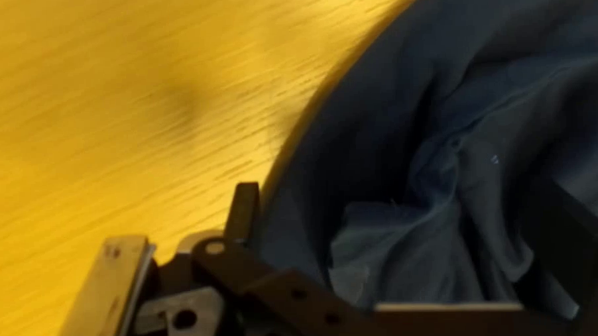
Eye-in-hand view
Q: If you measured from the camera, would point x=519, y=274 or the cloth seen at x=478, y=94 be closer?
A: the cloth seen at x=478, y=94
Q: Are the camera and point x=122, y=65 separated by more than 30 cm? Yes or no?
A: no
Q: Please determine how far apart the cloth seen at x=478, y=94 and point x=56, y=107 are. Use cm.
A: 15.9 cm
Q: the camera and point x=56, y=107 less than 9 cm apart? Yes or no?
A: no
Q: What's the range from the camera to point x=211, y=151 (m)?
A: 0.195 m
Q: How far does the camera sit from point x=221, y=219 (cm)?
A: 20.9 cm
